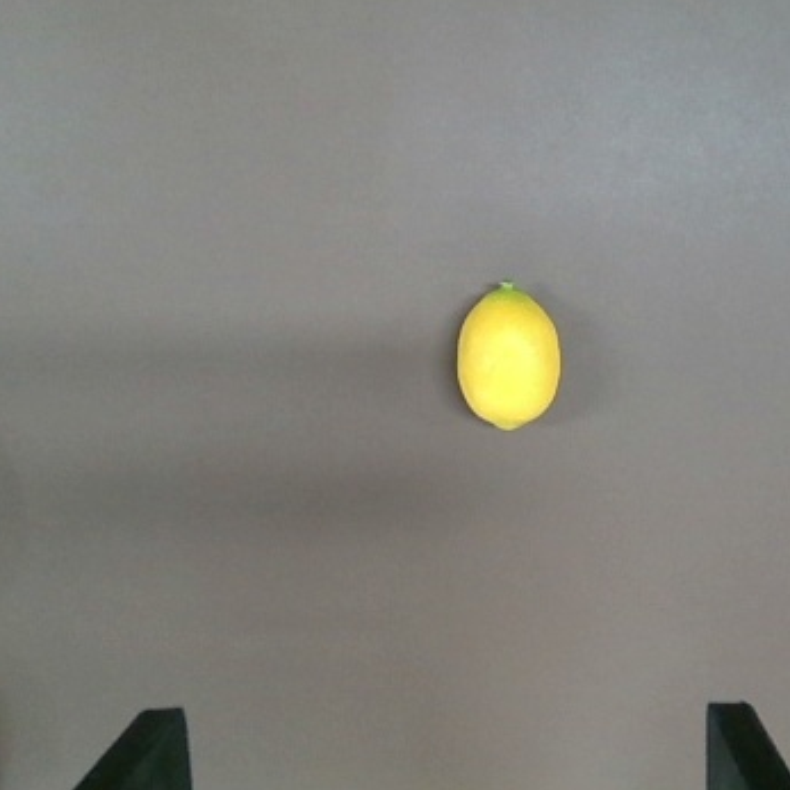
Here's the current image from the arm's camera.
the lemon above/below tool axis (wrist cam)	4.0 cm up
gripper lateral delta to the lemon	1.5 cm to the right
